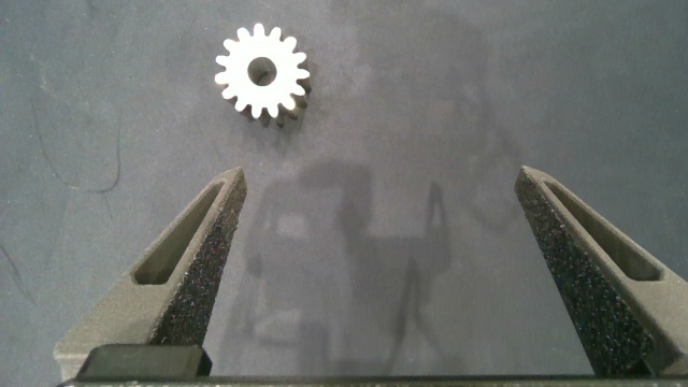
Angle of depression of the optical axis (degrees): 85
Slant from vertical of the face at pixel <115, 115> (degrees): 90
